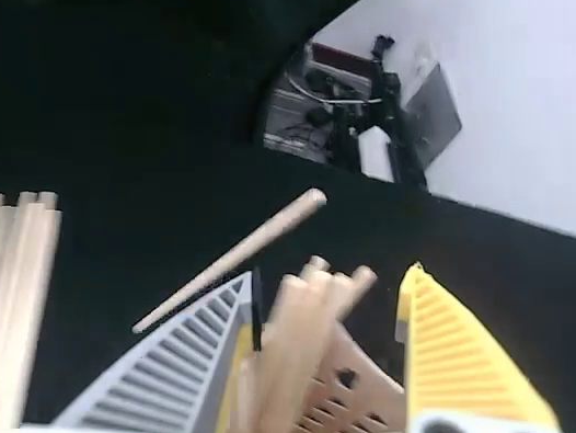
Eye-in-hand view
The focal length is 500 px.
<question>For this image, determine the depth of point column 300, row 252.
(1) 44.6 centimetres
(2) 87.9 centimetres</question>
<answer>1</answer>
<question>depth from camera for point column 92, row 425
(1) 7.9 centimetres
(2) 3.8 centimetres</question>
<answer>1</answer>
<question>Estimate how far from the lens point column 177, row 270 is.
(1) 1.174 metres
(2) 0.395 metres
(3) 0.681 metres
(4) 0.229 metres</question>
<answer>2</answer>
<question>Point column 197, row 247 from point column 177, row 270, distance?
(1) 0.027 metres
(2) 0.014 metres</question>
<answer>1</answer>
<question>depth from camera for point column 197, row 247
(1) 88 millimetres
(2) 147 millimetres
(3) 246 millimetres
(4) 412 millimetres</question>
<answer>4</answer>
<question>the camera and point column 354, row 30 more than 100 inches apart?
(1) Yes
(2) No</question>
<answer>2</answer>
